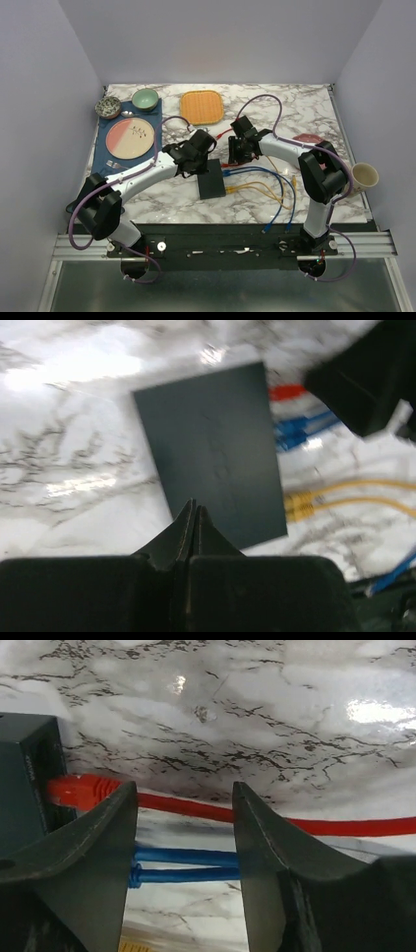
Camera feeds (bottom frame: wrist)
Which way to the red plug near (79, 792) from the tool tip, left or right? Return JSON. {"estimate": "left"}
